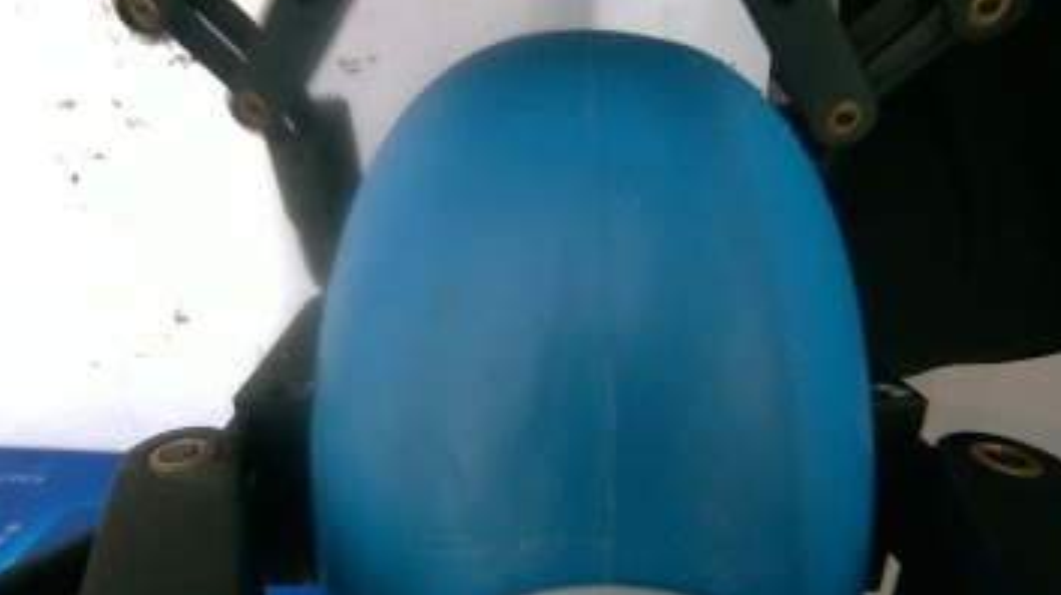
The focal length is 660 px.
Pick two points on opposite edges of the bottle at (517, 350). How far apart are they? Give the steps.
Real size ~ 6.2 cm
Endpoints: (320, 350), (864, 350)
Apparent size = 864 - 320 = 544 px
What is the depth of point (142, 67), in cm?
26.7
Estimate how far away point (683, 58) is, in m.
0.08
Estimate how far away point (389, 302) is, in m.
0.07
